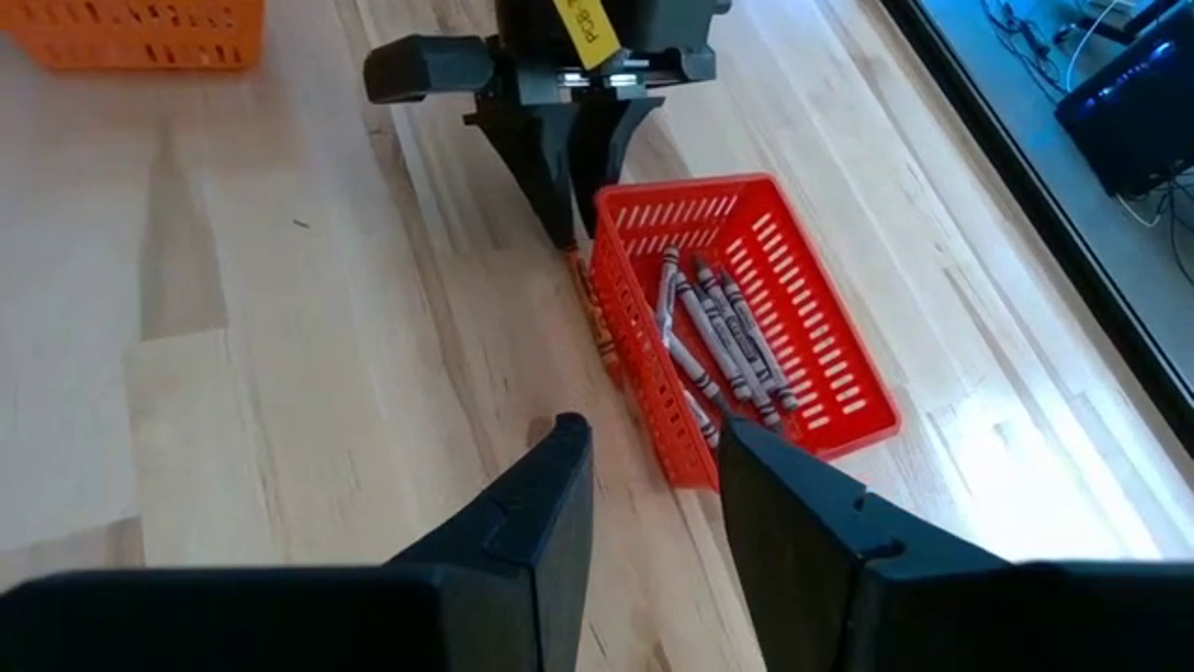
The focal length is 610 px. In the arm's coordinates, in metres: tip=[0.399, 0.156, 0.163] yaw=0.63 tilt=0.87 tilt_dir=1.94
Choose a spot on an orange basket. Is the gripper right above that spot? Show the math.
Orange basket: pixel (722, 217)
Going straight down, the gripper lands at: (515, 558)
Gap right in the picture ≈ 0.101 m
Gap up in the picture ≈ 0.185 m
Picture right, in the arm's axes = (cos(yaw), sin(yaw)) = (cos(0.63), sin(0.63)) = (0.808, 0.589)
Picture up, in the arm's axes = (-sin(yaw), cos(yaw)) = (-0.589, 0.808)
Move = gap right · picture right + gap up · picture up = 0.101 · (0.808, 0.589) + 0.185 · (-0.589, 0.808) = (-0.027, 0.209) m
Target = tip + move = (0.399, 0.156) + (-0.027, 0.209) = (0.372, 0.365) m
Distance to move = √((-0.027)² + 0.209²) = 0.211 m
Lined up (within 0.02 m)? 0.211 ≥ 0.02, so no
